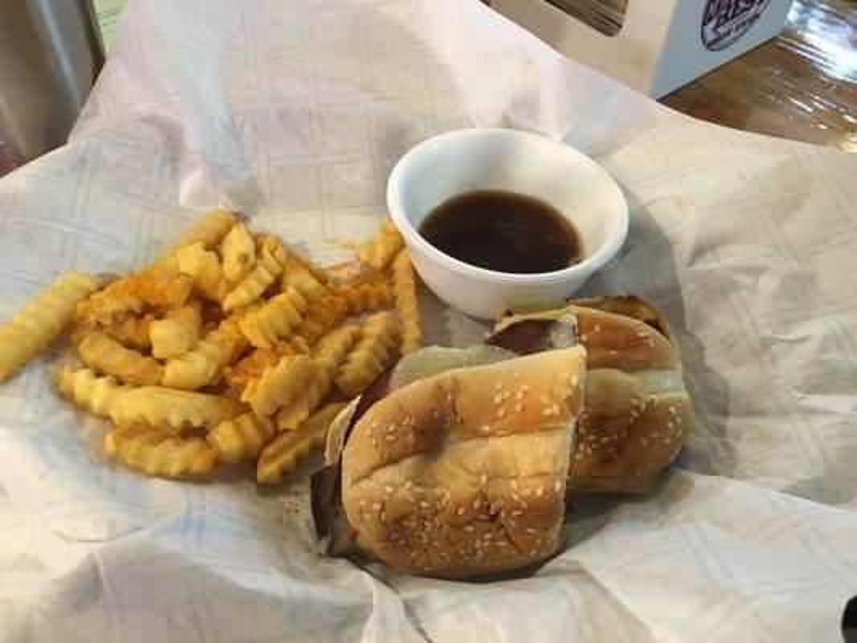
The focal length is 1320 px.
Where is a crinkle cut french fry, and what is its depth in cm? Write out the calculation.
Location: (145, 402)
Endpoints: (58, 388), (245, 412)
Apparent span = sqrt((245 - 58)^2 + (412 - 388)^2) = 189 px
True span: about 7.1 cm
Depth = focal length * true span / apparent span = 1320 * 7.1 / 189 = 49.6 cm
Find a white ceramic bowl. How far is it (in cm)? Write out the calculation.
Location: (510, 174)
Endpoints: (388, 200), (626, 222)
Apparent span = sqrt((626 - 388)^2 + (222 - 200)^2) = 239 px
True span: about 10.5 cm
Depth = focal length * true span / apparent span = 1320 * 10.5 / 239 = 58.0 cm
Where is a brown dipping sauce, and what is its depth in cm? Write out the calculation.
Location: (504, 232)
Endpoints: (423, 221), (581, 245)
Apparent span = sqrt((581 - 423)^2 + (245 - 221)^2) = 160 px
True span: about 7.0 cm
Depth = focal length * true span / apparent span = 1320 * 7.0 / 160 = 57.8 cm
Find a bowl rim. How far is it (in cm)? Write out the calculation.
Location: (486, 272)
Endpoints: (389, 185), (624, 237)
Apparent span = sqrt((624 - 389)^2 + (237 - 185)^2) = 241 px
True span: about 9.9 cm
Depth = focal length * true span / apparent span = 1320 * 9.9 / 241 = 54.2 cm
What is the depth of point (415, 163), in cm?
57.2
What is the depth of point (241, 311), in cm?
53.4
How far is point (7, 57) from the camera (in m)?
0.581
